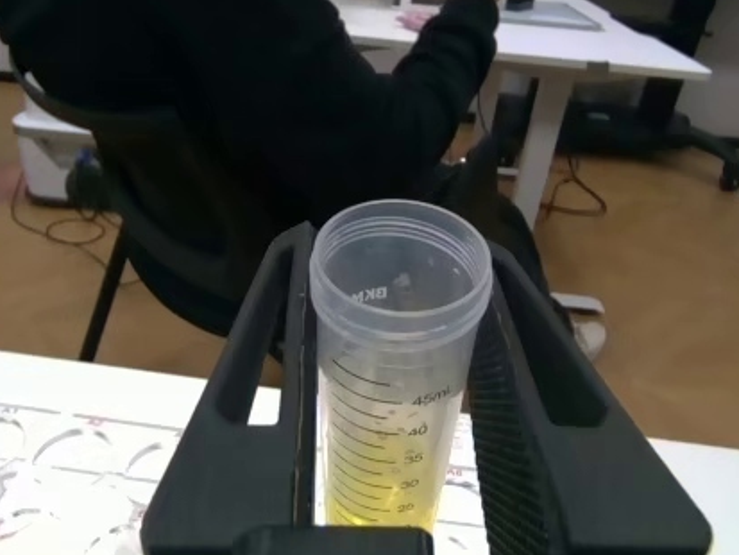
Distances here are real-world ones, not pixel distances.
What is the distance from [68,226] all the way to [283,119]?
1.575 metres

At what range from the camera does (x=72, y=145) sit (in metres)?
1.841

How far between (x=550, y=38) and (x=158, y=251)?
1.072 m

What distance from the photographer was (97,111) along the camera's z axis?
1.965 feet

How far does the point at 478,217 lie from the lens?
90.1cm

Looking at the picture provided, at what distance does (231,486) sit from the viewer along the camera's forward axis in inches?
3.66

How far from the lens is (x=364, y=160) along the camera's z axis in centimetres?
62.9

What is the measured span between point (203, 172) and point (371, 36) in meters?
0.764

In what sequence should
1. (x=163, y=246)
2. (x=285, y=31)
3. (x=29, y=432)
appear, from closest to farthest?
(x=29, y=432) → (x=285, y=31) → (x=163, y=246)

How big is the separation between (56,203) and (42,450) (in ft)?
6.352

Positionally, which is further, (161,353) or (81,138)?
(81,138)

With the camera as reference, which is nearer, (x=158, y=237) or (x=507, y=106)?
(x=158, y=237)

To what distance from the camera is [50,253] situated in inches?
67.88

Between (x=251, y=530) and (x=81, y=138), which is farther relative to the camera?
(x=81, y=138)

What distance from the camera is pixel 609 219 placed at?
7.262ft

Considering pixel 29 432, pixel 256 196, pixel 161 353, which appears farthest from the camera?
pixel 161 353

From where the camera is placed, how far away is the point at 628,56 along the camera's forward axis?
1.287 metres

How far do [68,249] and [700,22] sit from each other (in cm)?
262.7

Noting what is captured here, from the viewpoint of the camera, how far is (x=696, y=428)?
1.357 metres

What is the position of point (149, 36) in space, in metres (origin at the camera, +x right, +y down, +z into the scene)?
(-0.212, -0.232, 0.547)

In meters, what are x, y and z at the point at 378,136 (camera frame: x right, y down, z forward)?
(0.009, -0.150, 0.623)

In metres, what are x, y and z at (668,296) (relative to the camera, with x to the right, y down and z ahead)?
(0.911, 0.057, 1.812)
